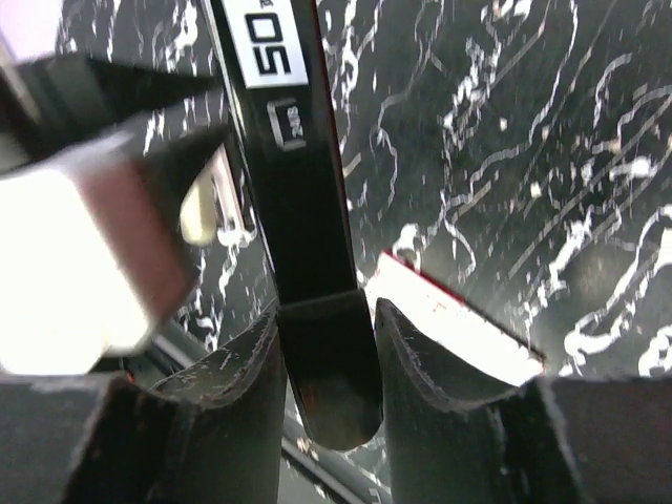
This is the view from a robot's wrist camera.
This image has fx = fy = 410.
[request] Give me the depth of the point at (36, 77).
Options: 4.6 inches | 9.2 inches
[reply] 4.6 inches
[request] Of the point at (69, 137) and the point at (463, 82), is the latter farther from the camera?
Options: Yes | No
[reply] Yes
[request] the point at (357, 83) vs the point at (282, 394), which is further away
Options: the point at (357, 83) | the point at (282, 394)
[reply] the point at (357, 83)
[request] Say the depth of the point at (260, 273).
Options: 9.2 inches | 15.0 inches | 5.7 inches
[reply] 15.0 inches
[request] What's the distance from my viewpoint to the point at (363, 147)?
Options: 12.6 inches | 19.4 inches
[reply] 12.6 inches
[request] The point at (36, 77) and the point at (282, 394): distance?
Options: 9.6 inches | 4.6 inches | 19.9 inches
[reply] 4.6 inches
